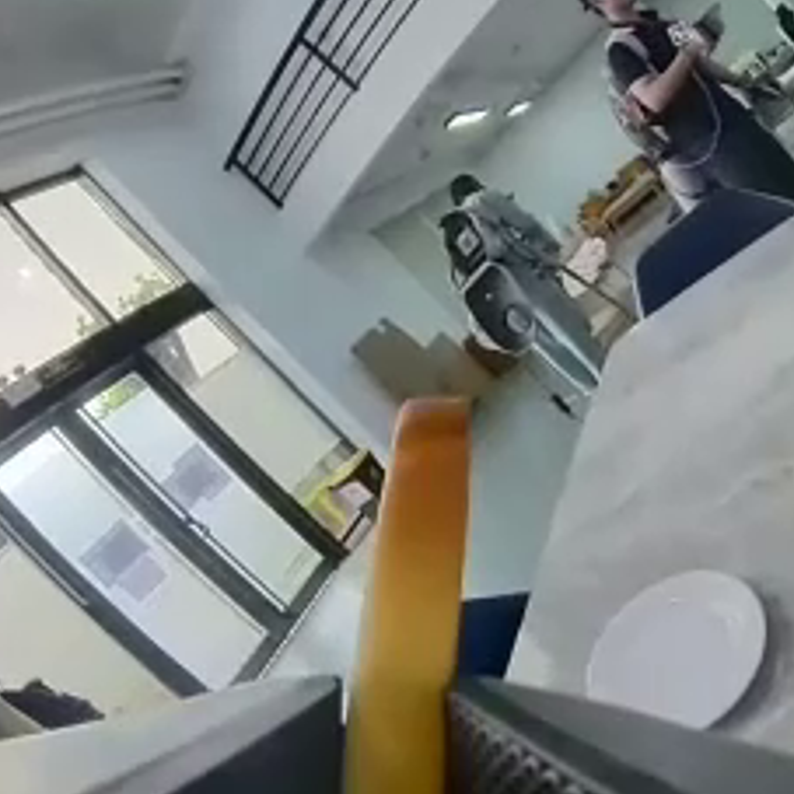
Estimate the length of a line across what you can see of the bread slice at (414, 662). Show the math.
True size ≈ 2.2 cm
Endpoints: (354, 654), (458, 668)
Size in the image = √((458 − 354)² + (668 − 654)²) = 105 px
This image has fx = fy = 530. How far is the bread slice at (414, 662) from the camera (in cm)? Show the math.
Depth = focal length × true size ÷ size in the image = 530 × 2.2 ÷ 105 = 11.1 cm
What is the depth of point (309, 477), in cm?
462.9
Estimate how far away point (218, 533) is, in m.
3.928
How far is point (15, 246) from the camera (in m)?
3.864
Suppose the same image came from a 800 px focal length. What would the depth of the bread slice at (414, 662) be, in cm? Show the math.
Depth = focal length × true size ÷ size in the image = 800 × 2.2 ÷ 105 = 16.8 cm
